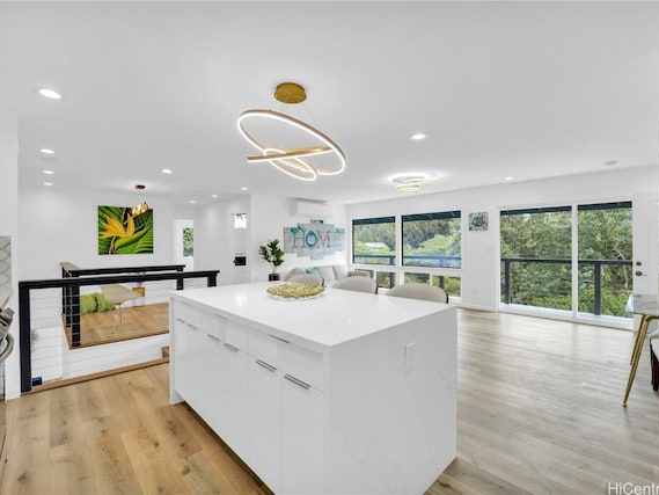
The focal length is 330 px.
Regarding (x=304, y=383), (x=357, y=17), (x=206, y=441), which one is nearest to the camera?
(x=304, y=383)

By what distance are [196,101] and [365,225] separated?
258 inches

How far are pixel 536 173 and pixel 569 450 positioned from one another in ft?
13.8

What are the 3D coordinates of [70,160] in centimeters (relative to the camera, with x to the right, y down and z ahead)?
(-333, -111, 423)

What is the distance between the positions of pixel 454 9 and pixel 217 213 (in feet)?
25.6

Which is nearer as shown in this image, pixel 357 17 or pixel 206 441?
pixel 357 17

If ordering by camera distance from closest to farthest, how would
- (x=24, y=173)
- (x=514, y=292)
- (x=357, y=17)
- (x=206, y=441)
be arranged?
(x=357, y=17) < (x=206, y=441) < (x=24, y=173) < (x=514, y=292)

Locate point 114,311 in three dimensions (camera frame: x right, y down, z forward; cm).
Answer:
(-371, 110, 569)

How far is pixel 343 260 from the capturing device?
8.95 meters

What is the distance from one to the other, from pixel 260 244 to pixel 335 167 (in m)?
3.12

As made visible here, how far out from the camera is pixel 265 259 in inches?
280

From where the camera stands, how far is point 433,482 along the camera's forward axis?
171 cm

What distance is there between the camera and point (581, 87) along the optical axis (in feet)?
7.48

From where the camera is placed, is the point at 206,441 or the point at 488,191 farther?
the point at 488,191

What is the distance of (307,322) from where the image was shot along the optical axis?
1529mm

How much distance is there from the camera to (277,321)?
155cm

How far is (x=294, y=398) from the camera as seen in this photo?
135 cm

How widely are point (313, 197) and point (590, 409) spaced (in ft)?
20.0

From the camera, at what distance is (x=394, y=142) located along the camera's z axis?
3.51 metres

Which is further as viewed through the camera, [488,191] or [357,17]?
[488,191]

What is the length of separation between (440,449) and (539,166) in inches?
167

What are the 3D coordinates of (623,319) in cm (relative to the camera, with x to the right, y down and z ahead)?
(443, 108, 489)

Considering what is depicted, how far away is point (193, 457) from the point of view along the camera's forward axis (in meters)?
1.92
